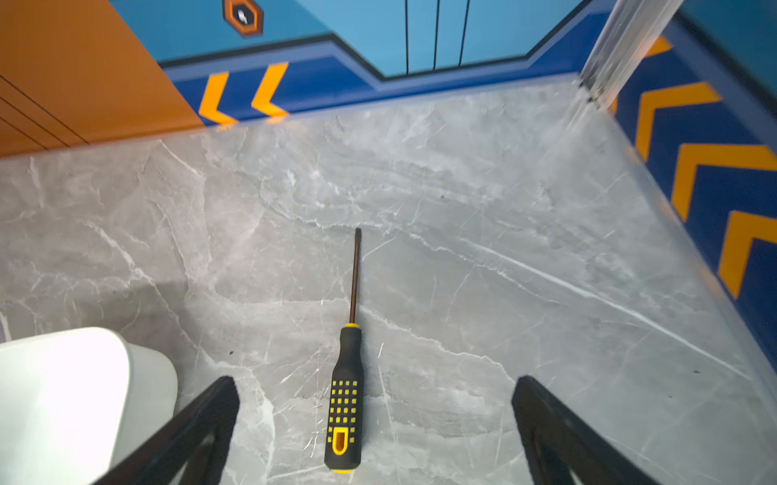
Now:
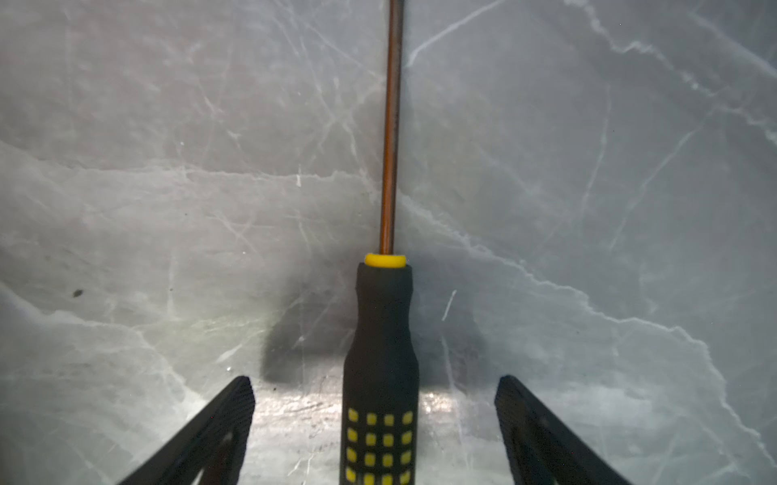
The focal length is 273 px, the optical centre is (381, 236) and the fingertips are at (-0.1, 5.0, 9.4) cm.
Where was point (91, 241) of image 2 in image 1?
[241, 330]
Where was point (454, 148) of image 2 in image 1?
[379, 286]
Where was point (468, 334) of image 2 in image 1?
[390, 364]
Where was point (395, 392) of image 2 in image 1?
[350, 374]
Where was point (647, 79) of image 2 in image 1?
[447, 258]
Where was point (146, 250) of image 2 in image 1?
[261, 333]
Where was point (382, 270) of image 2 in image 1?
[349, 328]
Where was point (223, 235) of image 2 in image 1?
[291, 325]
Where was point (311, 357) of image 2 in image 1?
[320, 379]
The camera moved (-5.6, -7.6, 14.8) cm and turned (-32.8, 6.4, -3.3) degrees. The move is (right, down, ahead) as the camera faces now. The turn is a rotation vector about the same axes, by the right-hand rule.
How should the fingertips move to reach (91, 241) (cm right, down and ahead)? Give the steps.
Same point in image 1: (241, 330)
Lens distortion: small
With the camera's turn undone = (241, 330) rotated by (32.8, -6.4, 3.3) degrees = (202, 160)
Parallax in x = 202 - 91 = 111 px
Pixels from centre = 202 - 381 = -179 px
Depth = (focal length * move right - pixels from centre * move ahead) / parallax = (273 * (-5.6) - (-179) * 14.8) / 111 = (-1528.8 - (-2649.2)) / 111 = 1120.4 / 111 = 10.1 cm
Right of the camera = (x - centre x) * depth / focal length = (91 - 381) * 10.1 / 273 = -10.7 cm
Down from the camera = (y - centre y) * depth / focal length = (241 - 236) * 10.1 / 273 = 0.2 cm
From the fingertips = (right, down, depth) - fingertips = (-10.7, 0.2, 10.1) - (-0.1, 5.0, 9.4) = (-10.6, -4.8, 0.7) cm
Is that point where the fingertips would close? no
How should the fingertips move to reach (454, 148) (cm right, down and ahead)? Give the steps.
Same point in image 1: (379, 286)
Lens distortion: small
With the camera's turn undone = (379, 286) rotated by (32.8, -6.4, 3.3) degrees = (348, 122)
Parallax in x = 348 - 454 = -106 px
Pixels from centre = 348 - 381 = -33 px
Depth = (focal length * move right - pixels from centre * move ahead) / parallax = (273 * (-5.6) - (-33) * 14.8) / (-106) = (-1528.8 - (-488.4)) / (-106) = -1040.4 / (-106) = 9.8 cm
Right of the camera ~ 2.6 cm
Down from the camera ~ -3.0 cm
From the fingertips = (right, down, depth) - fingertips = (2.6, -3.0, 9.8) - (-0.1, 5.0, 9.4) = (2.7, -8.0, 0.4) cm
Is that point where the fingertips would close? no
